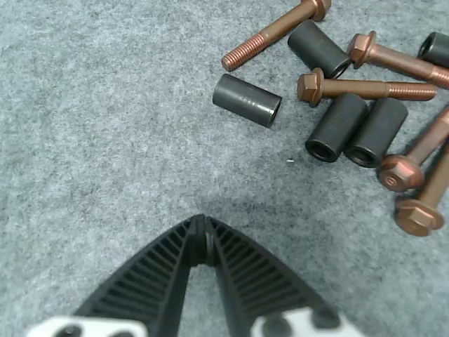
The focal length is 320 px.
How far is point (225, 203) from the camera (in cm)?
16.2
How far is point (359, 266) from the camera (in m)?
0.152
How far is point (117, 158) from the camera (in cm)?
17.1
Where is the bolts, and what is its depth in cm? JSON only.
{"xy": [365, 88], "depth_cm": 17.0}
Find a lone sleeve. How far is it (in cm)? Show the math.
Pixel: (247, 100)
Endpoints: (215, 87), (276, 113)
Span in the image = sqrt((276 - 215)^2 + (113 - 87)^2) = 66 px
Physical span ≈ 3.5 cm
Distance = focal length * physical span / span in the image = 320 * 3.5 / 66 = 17.0 cm
